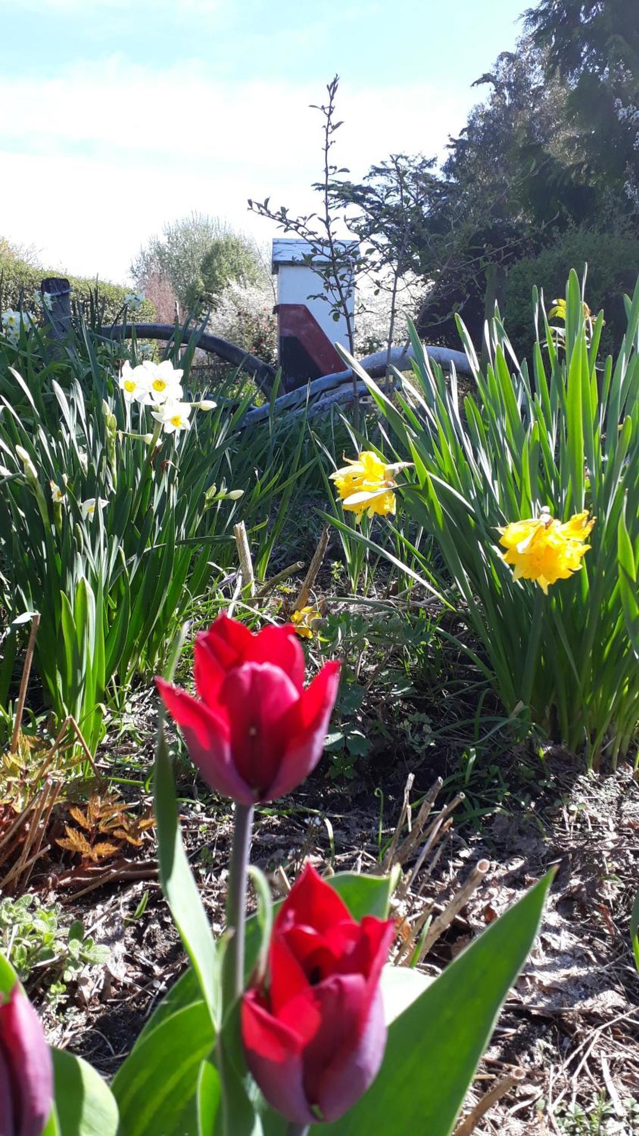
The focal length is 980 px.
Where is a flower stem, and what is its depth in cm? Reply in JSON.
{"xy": [238, 902], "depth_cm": 33.5}
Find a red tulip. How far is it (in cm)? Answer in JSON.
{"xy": [317, 1005], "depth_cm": 29.1}
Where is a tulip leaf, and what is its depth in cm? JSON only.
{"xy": [182, 882], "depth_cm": 36.5}
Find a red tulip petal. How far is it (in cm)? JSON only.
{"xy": [306, 730], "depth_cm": 32.7}
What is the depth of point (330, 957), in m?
0.31
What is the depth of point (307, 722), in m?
0.33
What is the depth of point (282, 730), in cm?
33.0
